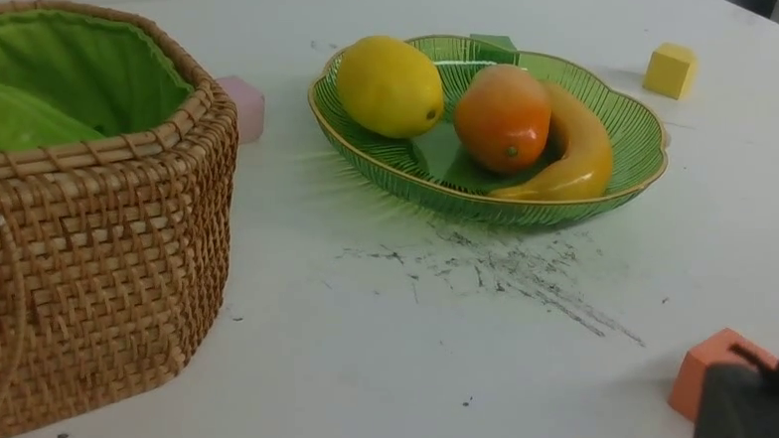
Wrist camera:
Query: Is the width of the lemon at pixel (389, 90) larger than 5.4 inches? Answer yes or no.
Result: no
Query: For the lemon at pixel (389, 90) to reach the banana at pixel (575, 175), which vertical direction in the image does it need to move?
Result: down
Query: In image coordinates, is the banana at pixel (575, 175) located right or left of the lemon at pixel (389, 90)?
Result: right
